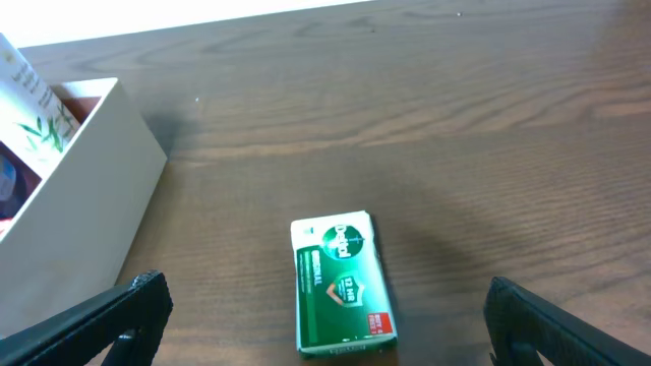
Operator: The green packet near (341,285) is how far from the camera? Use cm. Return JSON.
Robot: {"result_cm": 19.7}
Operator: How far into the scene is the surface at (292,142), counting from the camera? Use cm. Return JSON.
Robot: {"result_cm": 32.8}
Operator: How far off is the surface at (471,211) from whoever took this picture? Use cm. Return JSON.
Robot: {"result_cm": 25.5}
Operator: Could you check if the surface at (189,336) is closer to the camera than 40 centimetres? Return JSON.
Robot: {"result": true}
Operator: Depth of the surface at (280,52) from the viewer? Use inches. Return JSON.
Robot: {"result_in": 17.8}
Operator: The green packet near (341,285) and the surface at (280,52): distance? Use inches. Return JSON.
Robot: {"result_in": 14.1}
